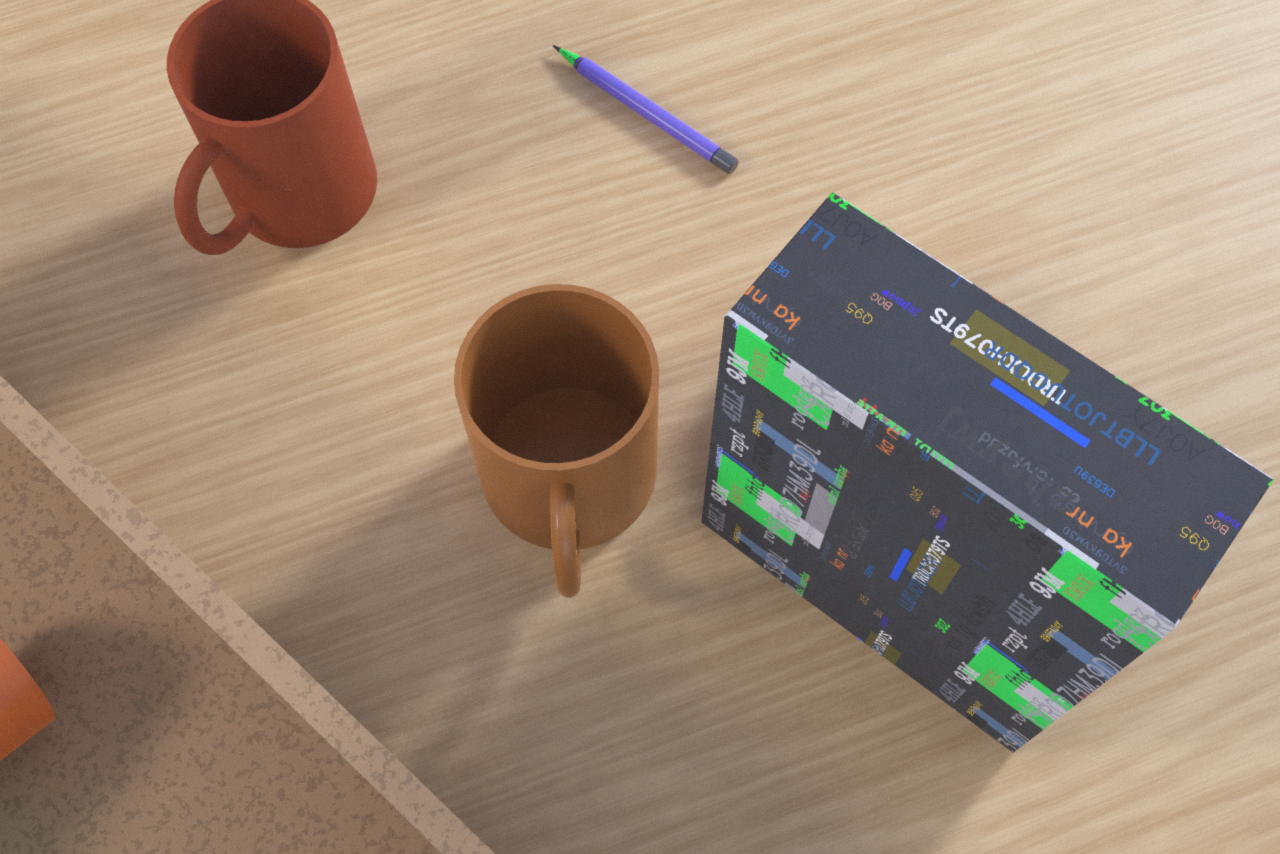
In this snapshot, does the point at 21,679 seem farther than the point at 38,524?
No

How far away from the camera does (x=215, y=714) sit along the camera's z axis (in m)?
0.632

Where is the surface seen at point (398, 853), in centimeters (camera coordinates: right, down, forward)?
(-10.2, 18.0, 60.8)

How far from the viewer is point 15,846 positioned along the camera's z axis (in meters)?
0.610

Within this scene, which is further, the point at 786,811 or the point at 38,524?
the point at 38,524

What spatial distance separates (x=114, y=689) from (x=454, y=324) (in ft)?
0.754

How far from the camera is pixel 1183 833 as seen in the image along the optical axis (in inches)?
24.17

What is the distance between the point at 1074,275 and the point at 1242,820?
26.8 cm

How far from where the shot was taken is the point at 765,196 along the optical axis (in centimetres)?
73.8

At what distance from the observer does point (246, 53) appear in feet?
2.273

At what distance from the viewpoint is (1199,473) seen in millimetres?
455

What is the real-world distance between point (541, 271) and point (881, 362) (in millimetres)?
287

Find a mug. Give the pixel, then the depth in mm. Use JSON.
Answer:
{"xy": [561, 408], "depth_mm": 687}

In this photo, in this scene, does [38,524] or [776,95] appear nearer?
[38,524]

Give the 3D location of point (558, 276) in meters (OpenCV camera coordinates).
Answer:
(-0.041, -0.075, 0.720)

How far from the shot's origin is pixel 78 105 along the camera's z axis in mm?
760

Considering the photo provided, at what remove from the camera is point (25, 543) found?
0.662 m

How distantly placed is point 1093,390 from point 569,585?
22.9cm
